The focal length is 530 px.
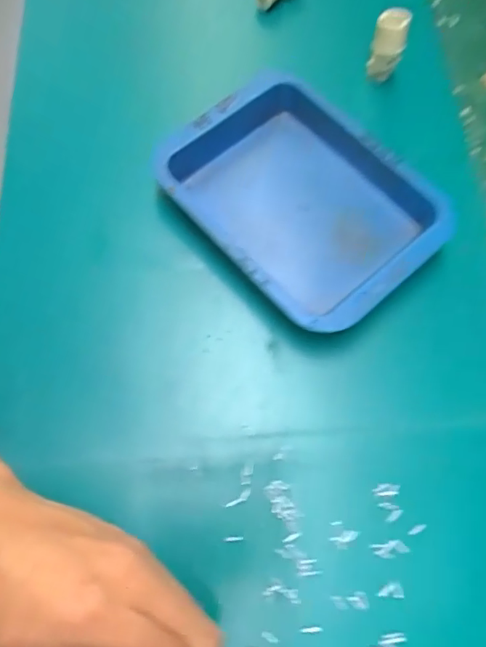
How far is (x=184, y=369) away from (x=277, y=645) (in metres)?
0.143

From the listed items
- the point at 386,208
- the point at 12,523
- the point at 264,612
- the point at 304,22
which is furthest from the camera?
the point at 304,22

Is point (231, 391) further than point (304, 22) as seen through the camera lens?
No

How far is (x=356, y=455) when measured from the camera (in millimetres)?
279

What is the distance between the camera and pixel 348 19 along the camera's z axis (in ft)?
1.594

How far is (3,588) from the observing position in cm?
20.5

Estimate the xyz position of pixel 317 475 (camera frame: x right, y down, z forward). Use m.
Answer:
(0.039, 0.079, 0.276)

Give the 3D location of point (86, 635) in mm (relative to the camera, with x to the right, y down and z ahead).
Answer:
(-56, 111, 190)

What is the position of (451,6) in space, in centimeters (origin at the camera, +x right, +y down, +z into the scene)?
(15.4, -23.5, 38.9)

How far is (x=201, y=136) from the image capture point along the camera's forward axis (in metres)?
0.323

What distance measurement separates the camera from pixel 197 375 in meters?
0.297

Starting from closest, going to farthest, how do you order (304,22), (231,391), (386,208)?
(231,391) → (386,208) → (304,22)

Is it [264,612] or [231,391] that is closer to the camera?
[264,612]

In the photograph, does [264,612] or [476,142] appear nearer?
[264,612]

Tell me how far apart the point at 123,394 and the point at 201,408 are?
0.044m

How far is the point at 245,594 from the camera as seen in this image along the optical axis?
0.257 metres

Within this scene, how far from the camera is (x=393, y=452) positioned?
0.280 meters

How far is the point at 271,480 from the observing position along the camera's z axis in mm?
275

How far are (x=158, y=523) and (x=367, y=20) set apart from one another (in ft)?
1.534

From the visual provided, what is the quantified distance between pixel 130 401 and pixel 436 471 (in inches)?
6.57

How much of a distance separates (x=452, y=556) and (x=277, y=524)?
89 mm

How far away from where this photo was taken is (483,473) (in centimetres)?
27.9

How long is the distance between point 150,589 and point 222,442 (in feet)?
0.286
